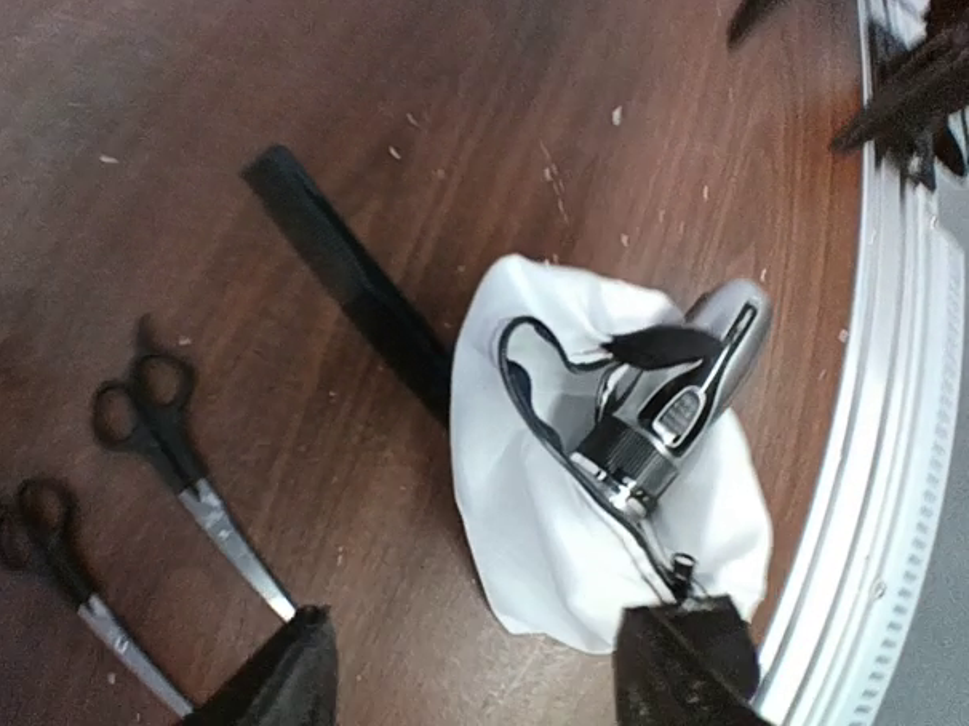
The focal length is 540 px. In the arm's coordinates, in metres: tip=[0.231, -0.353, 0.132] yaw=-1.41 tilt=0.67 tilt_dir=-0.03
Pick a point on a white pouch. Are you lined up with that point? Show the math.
White pouch: pixel (562, 566)
Going straight down, the gripper lands at: (433, 554)
Gap right in the image ~ 0.030 m
Gap up in the image ~ 0.006 m, after correcting for the viewing angle (in raw pixels, the point is below the landing spot)
Image right, in the arm's axes = (cos(yaw), sin(yaw)) = (cos(-1.41), sin(-1.41)) = (0.160, -0.987)
Image up, in the arm's axes = (-sin(yaw), cos(yaw)) = (0.987, 0.160)
Move = gap right * image right + gap up * image up = 0.030 * (0.160, -0.987) + 0.006 * (0.987, 0.160) = (0.011, -0.029) m
Goal = tip + move = (0.231, -0.353) + (0.011, -0.029) = (0.242, -0.382) m
Distance to move = sqrt(0.011**2 + (-0.029)**2) = 0.031 m
Lined up (within 0.02 m)? 0.031 >= 0.02, so no
